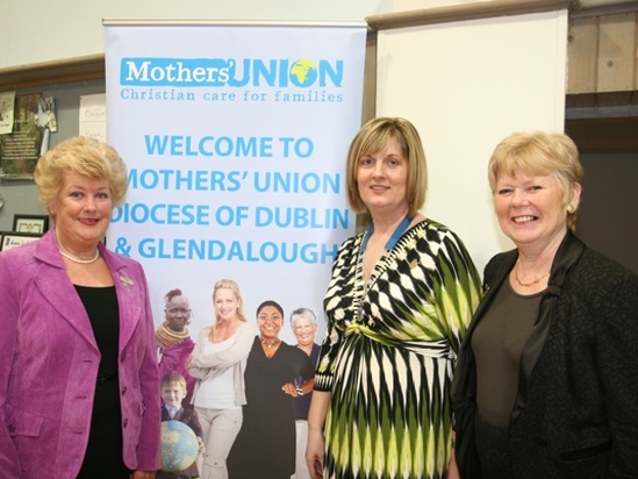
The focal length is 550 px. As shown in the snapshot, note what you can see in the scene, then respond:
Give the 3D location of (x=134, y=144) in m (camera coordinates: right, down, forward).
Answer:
(-0.65, -0.33, 1.90)

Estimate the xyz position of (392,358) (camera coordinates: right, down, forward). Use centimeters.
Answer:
(19, 31, 143)

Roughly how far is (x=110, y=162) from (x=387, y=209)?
0.76 m

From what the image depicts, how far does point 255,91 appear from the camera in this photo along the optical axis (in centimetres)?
184

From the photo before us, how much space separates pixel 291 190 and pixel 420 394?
0.79 m

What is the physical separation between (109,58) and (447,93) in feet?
3.86

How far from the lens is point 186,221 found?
74.1 inches

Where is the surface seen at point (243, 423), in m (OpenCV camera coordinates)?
(-0.26, 0.62, 1.86)

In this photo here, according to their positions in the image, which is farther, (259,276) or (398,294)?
(259,276)

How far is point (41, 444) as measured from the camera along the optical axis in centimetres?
135

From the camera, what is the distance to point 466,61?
1.76m

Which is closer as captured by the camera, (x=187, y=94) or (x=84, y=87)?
(x=187, y=94)

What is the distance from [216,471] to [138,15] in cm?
207

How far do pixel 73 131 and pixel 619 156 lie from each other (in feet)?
22.9

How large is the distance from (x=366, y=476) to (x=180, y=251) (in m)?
0.95

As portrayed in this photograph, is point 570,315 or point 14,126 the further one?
point 14,126

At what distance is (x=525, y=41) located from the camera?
1.69 metres

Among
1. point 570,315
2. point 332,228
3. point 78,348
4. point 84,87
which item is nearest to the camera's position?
point 570,315

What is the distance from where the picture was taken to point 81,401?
1360 mm

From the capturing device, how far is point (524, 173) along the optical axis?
1244mm

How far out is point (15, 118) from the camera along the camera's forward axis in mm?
2788

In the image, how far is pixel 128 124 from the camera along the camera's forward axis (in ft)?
6.24

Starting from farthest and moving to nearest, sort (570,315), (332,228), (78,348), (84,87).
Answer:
(84,87)
(332,228)
(78,348)
(570,315)
